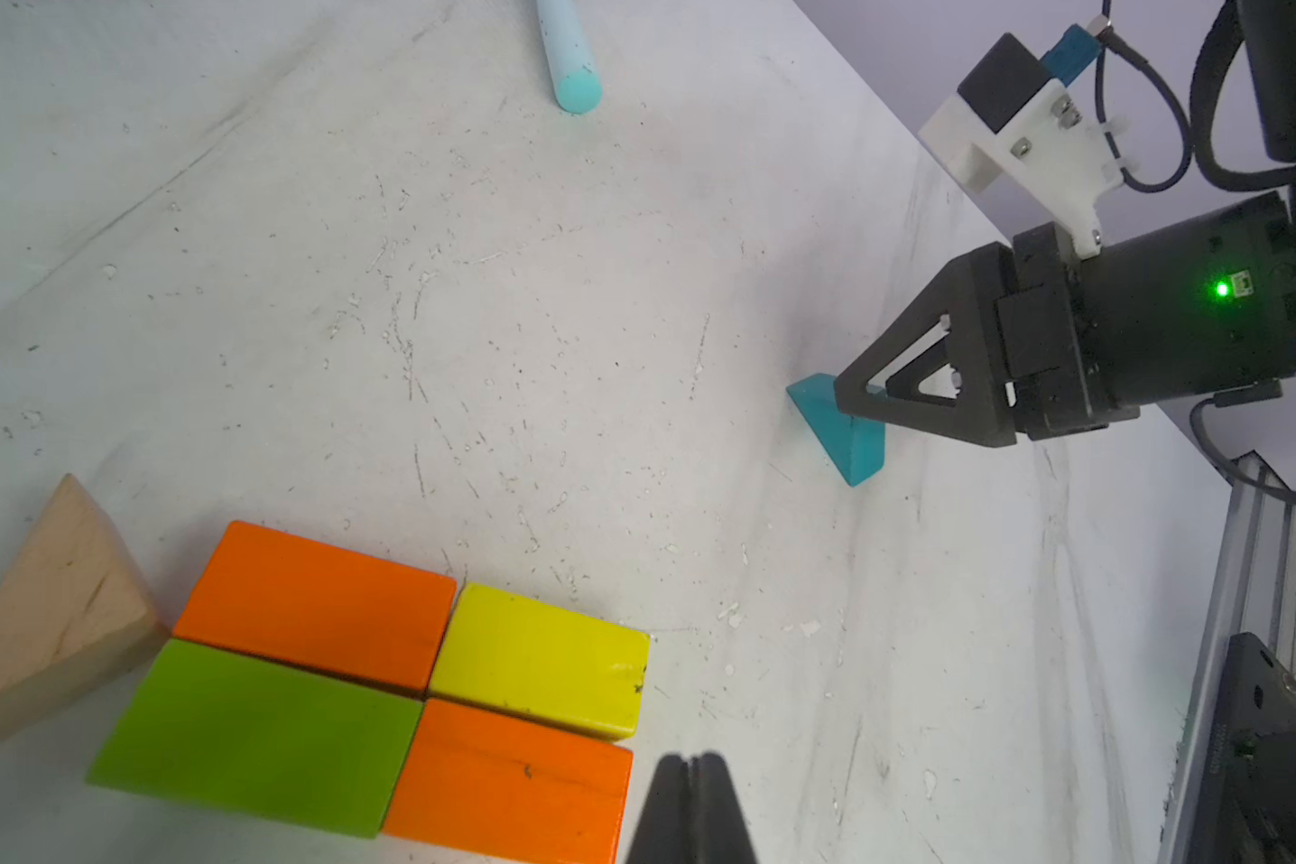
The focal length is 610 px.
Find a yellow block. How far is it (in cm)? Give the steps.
Position in the image: (544, 656)
Endpoints: (445, 638), (641, 687)
Size in the image = sqrt((641 - 445)**2 + (687 - 638)**2) = 202 px
Physical size ~ 5.9 cm
Depth = focal length * physical size / size in the image = 610 * 5.9 / 202 = 17.8 cm
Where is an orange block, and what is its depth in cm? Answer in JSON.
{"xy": [312, 601], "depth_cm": 16.2}
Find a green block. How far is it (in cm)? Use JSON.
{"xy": [256, 737], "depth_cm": 14.4}
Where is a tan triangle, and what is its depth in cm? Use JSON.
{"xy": [45, 625], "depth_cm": 13.8}
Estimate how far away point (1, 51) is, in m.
0.221
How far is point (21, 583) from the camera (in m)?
0.139
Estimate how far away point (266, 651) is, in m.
0.153
